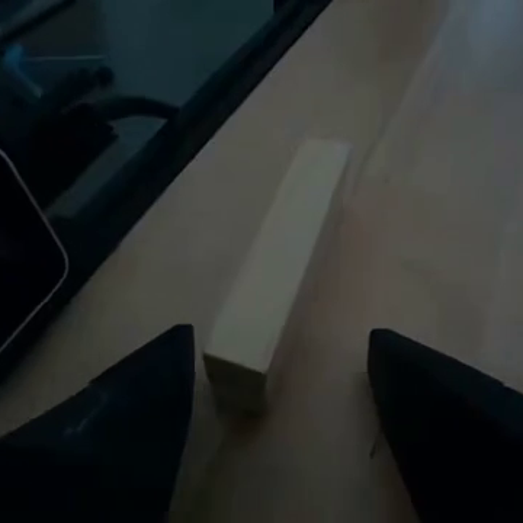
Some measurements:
**What lateral offset do the fingertips have to make up to be aligned with the pale wooden block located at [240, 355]?**
left 11 millimeters

